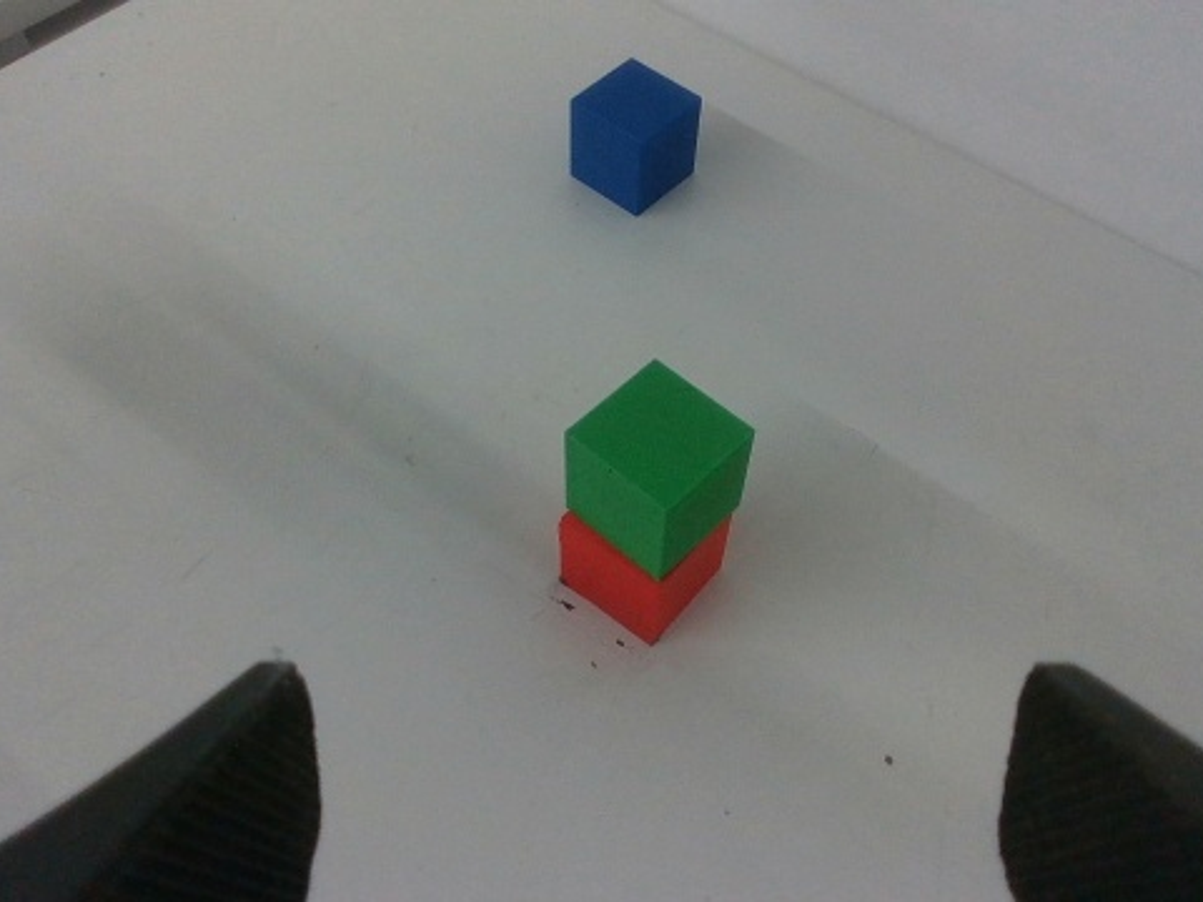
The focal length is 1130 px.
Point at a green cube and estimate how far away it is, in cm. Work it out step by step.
Pixel: (657, 447)
Edges: (593, 527), (717, 403)
Span in pixels = √((717 - 593)² + (527 - 403)²) = 175 px
Real span ≈ 6.7 cm
Distance = focal length · real span / span in pixels = 1130 · 6.7 / 175 = 43.3 cm
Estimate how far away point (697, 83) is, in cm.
70.7
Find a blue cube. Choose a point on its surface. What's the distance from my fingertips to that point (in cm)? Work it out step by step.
Where the fingertips would meet: pixel (652, 762), depth ≈ 11.9 cm
Blue cube: pixel (635, 111), depth ≈ 60.5 cm
Forward = object depth - fingertip depth = 60.5 - 11.9 = 48.6 cm
Right of the fingertips ≈ 2.1 cm
Down from the fingertips ≈ -21.6 cm
Total distance = √(forward² + right² + down²) = √(48.6² + 2.1² + (-21.6)²) = 53.2 cm
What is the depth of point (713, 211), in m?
0.64
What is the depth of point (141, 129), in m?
0.65
